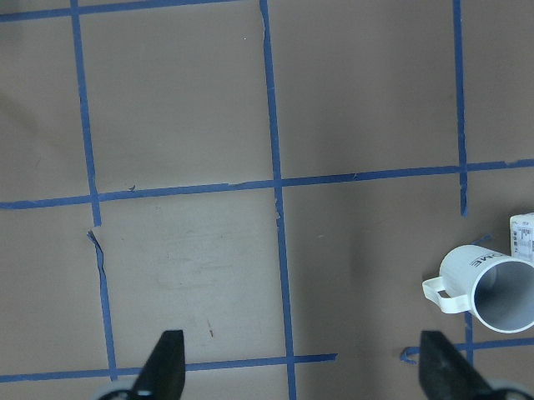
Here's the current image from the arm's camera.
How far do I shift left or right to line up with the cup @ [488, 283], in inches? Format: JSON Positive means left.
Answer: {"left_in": -10.7}
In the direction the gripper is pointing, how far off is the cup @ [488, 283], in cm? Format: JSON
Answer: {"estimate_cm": 34.1}
